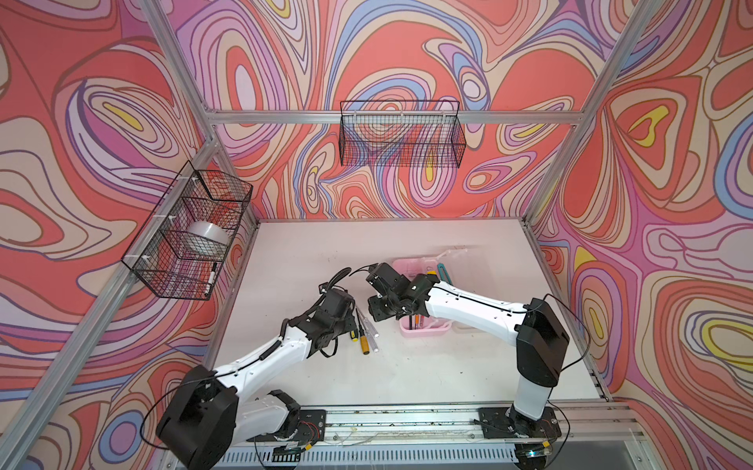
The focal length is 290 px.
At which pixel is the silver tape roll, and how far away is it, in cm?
(207, 234), 74.5 cm
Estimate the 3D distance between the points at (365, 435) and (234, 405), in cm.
44.8
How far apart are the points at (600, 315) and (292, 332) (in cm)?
89.7
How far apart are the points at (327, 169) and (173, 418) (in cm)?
87.5
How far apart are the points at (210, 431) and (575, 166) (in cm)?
122.5
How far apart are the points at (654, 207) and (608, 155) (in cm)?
22.8
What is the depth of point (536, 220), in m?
1.242
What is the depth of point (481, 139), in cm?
101.8
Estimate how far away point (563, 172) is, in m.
1.061
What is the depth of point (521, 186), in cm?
117.2
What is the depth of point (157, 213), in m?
0.723
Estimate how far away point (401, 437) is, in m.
0.737
